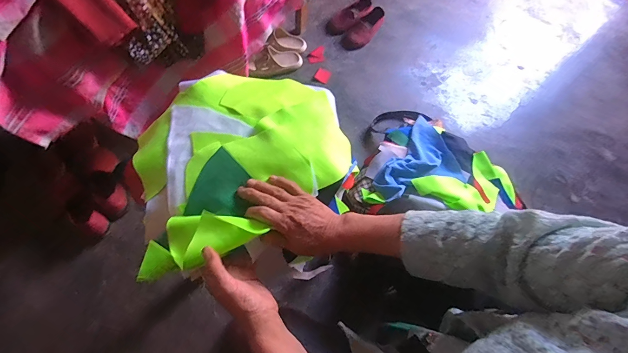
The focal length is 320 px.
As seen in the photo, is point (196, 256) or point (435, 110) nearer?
point (196, 256)

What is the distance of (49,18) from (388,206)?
0.838 meters

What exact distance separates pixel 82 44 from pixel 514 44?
161.0 cm

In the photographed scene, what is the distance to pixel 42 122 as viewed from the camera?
56.2 centimetres

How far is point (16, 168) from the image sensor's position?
0.822 m

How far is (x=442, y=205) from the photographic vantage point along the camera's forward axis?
903 mm

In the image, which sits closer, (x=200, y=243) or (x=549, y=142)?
(x=200, y=243)

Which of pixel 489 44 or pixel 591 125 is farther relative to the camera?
pixel 489 44

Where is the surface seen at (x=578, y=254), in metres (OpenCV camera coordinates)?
(0.231, 0.068, 0.297)

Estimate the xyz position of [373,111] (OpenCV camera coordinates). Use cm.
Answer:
(21.3, -23.4, 116.8)

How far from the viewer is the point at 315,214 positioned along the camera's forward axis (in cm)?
45.9

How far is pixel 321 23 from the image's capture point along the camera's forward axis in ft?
4.561

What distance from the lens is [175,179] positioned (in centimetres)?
46.0

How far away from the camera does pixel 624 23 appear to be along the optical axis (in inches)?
66.46

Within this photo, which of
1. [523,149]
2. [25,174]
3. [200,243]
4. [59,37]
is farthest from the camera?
[523,149]

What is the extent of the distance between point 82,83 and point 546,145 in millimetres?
1403

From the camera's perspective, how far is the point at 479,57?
137.6 cm

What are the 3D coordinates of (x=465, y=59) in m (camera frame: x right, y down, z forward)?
(0.627, -0.488, 1.361)

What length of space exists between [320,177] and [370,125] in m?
0.644

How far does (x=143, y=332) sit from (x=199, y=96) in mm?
612

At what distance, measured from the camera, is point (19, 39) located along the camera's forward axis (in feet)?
1.556

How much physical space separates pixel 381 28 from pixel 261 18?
0.723m

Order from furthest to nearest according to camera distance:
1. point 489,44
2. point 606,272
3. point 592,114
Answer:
point 489,44 > point 592,114 > point 606,272
